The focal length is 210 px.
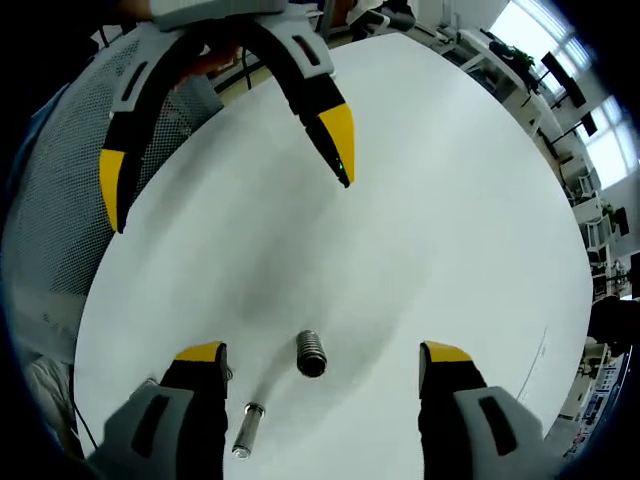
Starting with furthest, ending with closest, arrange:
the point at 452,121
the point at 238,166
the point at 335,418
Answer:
the point at 452,121 > the point at 238,166 > the point at 335,418

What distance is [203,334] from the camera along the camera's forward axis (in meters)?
0.14

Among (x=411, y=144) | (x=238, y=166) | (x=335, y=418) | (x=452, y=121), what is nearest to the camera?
(x=335, y=418)

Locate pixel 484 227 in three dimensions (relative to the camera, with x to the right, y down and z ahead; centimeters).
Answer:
(18.5, -2.3, 19.2)

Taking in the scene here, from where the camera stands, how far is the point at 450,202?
19.0 centimetres

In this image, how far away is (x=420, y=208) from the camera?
183 mm

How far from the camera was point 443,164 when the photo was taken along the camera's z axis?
0.20 meters

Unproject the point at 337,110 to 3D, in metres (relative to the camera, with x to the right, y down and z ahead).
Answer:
(0.007, -0.076, 0.100)

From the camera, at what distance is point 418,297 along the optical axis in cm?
16.6

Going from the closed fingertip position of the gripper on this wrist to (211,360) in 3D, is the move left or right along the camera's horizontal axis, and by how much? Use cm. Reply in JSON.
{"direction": "left", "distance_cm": 5.8}

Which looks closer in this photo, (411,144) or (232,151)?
(232,151)

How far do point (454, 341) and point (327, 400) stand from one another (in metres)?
0.13

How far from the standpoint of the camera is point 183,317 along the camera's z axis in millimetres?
138

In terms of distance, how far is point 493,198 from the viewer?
204mm

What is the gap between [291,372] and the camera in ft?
0.47

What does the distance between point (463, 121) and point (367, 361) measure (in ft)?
1.14

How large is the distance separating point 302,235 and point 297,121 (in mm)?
121

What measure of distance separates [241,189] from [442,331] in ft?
0.72

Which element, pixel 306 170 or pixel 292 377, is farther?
pixel 306 170

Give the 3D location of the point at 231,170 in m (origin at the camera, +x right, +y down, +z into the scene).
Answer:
(-0.083, -0.069, 0.168)

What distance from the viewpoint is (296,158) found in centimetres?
17.7

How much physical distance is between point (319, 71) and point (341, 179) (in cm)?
7.0

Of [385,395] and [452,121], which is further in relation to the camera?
[452,121]

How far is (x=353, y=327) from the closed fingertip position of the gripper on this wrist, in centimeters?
3.5

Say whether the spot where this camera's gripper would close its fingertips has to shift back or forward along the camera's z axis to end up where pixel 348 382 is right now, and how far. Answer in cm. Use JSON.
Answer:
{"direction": "forward", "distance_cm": 1.9}

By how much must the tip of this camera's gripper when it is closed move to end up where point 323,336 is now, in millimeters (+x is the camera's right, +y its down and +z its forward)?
(-5, 6, 26)
